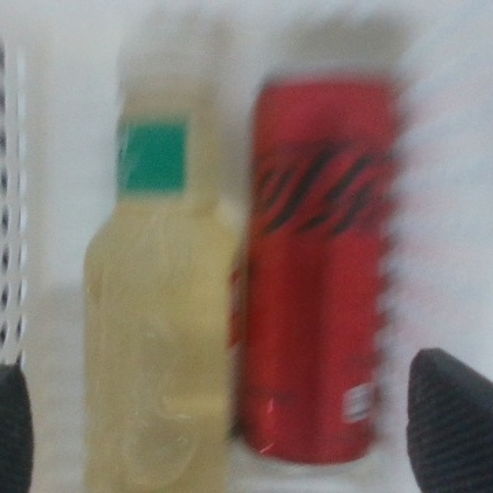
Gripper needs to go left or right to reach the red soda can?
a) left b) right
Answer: b
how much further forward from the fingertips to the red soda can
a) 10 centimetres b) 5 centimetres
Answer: a
